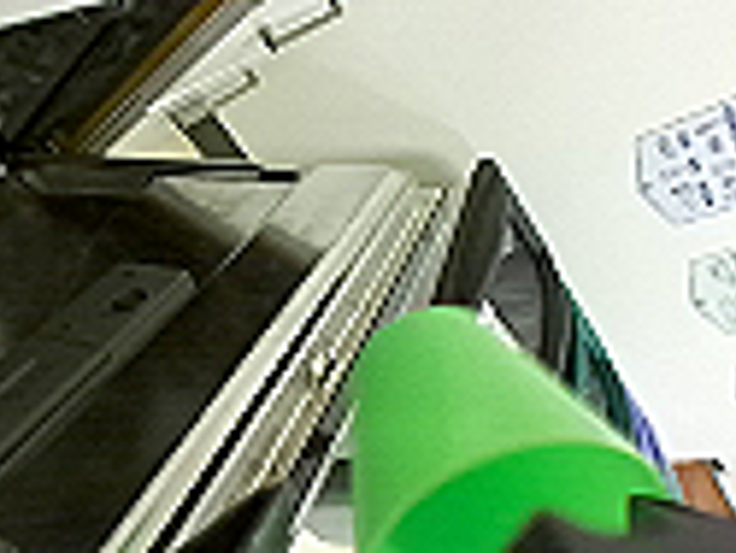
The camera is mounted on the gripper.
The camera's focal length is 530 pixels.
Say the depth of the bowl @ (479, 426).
It's about 16 cm away.
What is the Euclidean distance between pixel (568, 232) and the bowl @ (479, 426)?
approx 101 cm
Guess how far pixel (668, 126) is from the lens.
Around 91 cm.
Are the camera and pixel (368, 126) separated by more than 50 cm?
Yes
